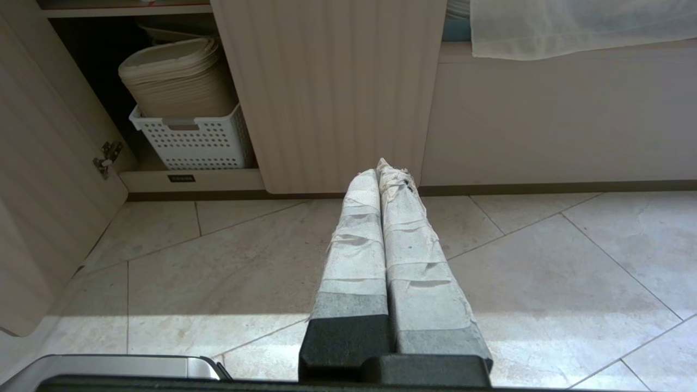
From the lens, the point at (625,320) is about 724mm away.
The z-distance from the camera to the point at (596,114) is 769mm.
The 3D distance between the point at (176,213) and the point at (445,216) comes to 742mm.
